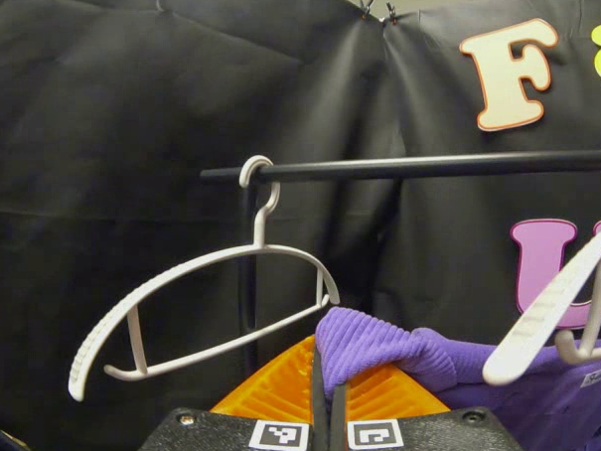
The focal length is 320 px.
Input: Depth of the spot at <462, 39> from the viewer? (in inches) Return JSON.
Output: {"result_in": 25.1}
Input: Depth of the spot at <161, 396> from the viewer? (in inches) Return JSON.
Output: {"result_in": 16.4}
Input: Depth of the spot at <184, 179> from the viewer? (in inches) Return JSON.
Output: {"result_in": 17.4}
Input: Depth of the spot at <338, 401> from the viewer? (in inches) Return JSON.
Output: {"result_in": 3.5}
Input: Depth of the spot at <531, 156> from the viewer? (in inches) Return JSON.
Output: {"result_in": 6.7}
